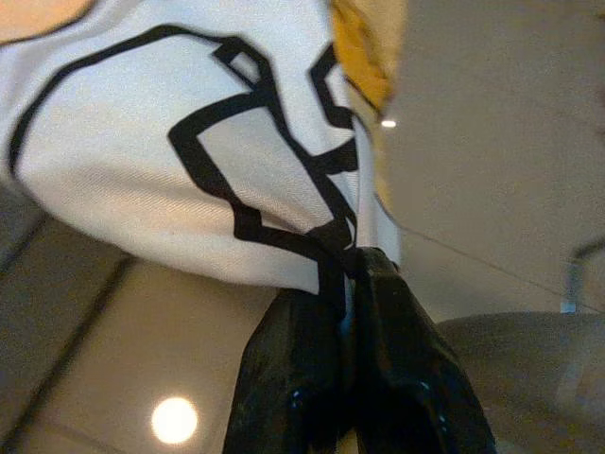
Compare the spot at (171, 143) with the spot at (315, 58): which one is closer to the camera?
The spot at (171, 143) sits closer.
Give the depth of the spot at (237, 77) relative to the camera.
Looks like 100 mm.
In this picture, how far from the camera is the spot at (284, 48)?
111 mm.
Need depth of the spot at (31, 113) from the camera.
Roughly 97 mm from the viewpoint.
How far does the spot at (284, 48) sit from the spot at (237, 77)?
It's about 20 mm.
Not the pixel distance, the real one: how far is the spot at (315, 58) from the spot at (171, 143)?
~51 mm
